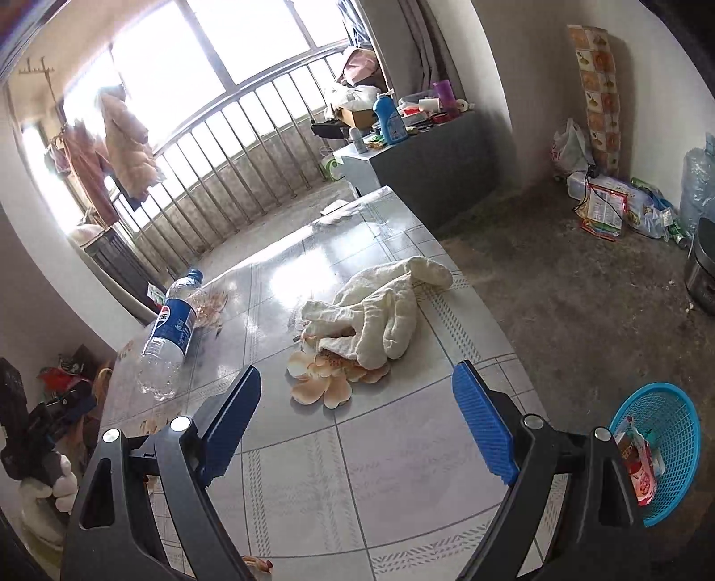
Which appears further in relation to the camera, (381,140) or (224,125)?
(224,125)

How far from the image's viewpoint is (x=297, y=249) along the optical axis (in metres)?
0.401

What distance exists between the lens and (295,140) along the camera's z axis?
1919 mm

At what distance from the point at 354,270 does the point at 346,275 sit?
1.1 centimetres

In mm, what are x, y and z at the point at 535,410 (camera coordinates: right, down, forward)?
(127, 81, 152)

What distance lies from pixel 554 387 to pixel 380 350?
57.6 centimetres

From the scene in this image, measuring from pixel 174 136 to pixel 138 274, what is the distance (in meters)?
1.118

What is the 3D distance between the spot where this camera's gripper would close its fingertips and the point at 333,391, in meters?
0.097

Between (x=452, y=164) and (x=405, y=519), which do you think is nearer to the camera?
(x=405, y=519)

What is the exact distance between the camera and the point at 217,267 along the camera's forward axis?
6.035 ft

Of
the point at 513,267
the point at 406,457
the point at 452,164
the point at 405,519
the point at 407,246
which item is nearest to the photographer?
the point at 405,519

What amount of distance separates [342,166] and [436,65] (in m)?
0.720

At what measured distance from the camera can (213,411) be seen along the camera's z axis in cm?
7.8

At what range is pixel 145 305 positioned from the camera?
128.9 centimetres

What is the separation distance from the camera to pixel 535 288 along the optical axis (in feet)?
2.339

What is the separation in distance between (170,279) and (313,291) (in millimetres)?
2271

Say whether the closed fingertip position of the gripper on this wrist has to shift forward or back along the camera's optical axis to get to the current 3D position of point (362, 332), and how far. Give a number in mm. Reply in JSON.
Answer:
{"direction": "forward", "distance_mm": 88}

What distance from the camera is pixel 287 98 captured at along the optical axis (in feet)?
5.515

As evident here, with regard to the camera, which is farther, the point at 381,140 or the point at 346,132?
the point at 346,132

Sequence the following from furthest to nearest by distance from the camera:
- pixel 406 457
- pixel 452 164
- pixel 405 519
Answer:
pixel 452 164
pixel 406 457
pixel 405 519

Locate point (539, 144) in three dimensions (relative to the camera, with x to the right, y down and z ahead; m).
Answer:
(0.832, -0.687, 0.898)

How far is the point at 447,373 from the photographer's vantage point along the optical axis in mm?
186

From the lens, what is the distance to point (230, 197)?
201.9 centimetres

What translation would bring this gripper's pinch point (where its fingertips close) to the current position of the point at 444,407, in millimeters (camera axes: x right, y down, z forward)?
(59, 40, 41)

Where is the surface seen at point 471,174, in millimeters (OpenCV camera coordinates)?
(502, -525, 1034)

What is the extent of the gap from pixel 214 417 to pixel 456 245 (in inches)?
40.93

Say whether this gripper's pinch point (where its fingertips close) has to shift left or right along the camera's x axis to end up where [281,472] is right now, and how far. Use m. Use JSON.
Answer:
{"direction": "left", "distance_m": 0.060}
